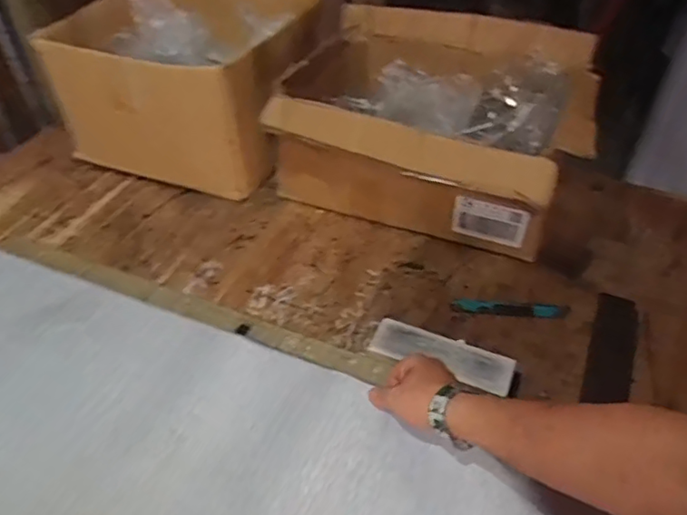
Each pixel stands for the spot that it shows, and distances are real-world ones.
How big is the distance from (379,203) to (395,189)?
0.178ft

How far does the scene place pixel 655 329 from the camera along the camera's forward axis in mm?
801

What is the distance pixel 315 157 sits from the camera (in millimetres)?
948

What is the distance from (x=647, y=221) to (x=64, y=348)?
0.903m

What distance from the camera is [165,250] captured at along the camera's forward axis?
94.8cm

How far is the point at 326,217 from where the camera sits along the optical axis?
97.7 cm

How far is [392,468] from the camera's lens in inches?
24.44

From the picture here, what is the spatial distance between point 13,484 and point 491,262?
668mm

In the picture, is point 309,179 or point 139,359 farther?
point 309,179

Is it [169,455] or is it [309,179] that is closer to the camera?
[169,455]

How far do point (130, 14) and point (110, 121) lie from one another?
0.208 meters

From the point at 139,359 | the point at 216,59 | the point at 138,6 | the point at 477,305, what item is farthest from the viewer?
the point at 216,59

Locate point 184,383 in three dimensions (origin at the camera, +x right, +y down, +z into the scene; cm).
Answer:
(-19.0, 15.2, 71.3)

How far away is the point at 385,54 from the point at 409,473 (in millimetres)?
768

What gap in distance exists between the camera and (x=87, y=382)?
0.724m

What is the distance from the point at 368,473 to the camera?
62.2 cm

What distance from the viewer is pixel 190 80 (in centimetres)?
90.1

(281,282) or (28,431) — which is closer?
(28,431)

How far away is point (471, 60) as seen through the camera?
104.3 cm

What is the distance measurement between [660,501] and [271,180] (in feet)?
2.606

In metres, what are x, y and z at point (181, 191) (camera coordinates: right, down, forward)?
(-0.281, -0.114, 1.031)

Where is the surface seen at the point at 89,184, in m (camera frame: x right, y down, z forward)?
(-0.449, -0.129, 1.058)

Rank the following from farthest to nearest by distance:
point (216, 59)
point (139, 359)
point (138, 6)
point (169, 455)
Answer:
1. point (216, 59)
2. point (138, 6)
3. point (139, 359)
4. point (169, 455)
